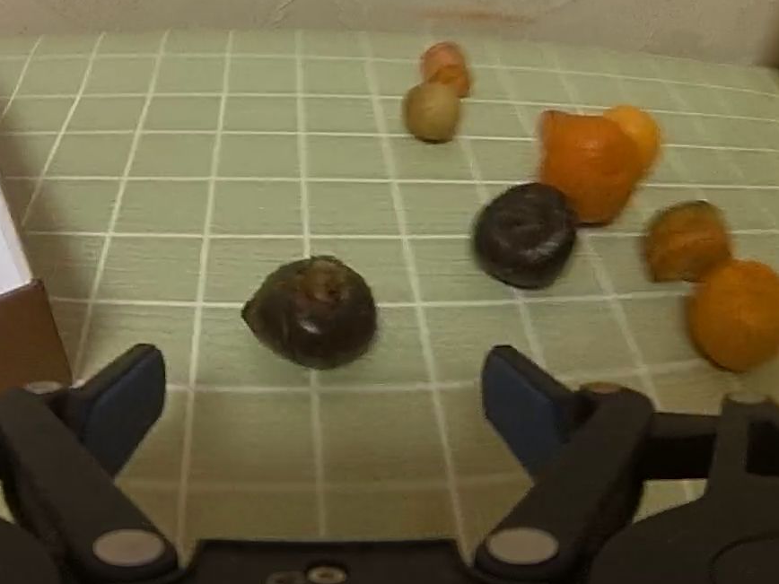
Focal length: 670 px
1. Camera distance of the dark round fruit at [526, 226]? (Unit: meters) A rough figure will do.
Around 0.23 meters.
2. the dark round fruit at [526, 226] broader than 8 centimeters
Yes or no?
No.
